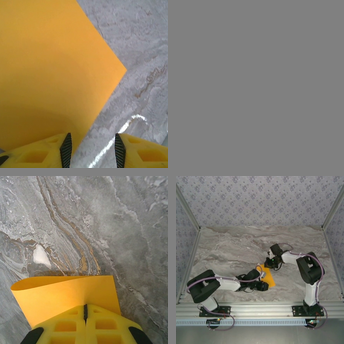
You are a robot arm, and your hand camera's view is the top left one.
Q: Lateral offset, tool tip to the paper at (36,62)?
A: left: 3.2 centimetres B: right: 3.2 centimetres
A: A
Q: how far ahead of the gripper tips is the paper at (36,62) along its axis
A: 1.2 centimetres
